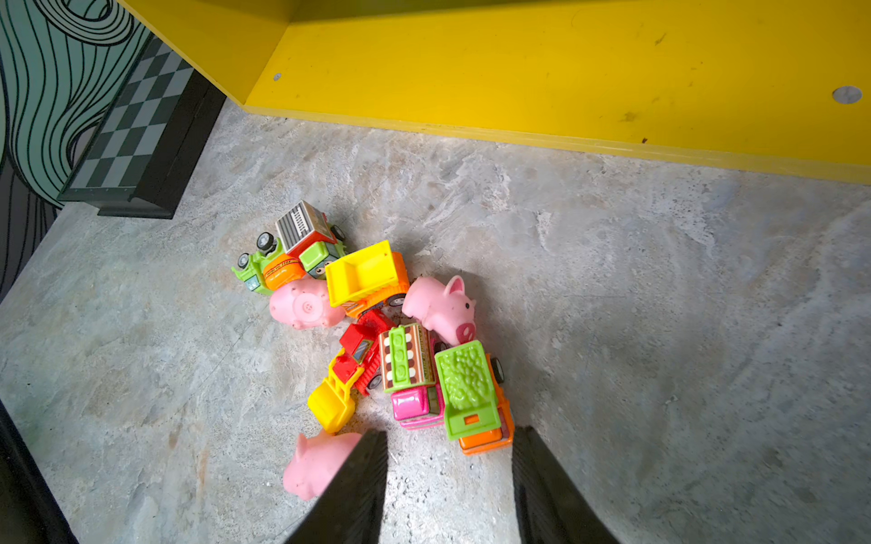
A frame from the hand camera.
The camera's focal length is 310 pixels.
If the pig at (315, 461) were turned to face the orange-green truck at (472, 395), would it be facing to the right or left in the photo?

Right

To crop away whatever lies beyond the pig at (315, 461), on the side opposite the orange-green truck at (472, 395), which edge of the image would you trim, left or right?

Left

